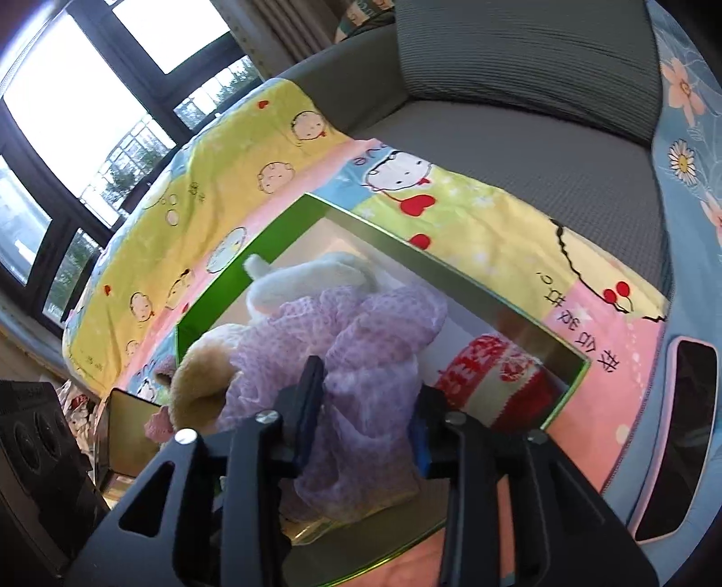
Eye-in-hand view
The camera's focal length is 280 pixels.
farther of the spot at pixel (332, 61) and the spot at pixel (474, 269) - The spot at pixel (332, 61).
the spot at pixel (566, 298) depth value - 161 millimeters.
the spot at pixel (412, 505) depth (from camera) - 130 millimeters.
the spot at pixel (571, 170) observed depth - 228 millimeters.
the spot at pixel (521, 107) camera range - 329 millimeters.
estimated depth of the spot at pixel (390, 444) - 92 millimeters.
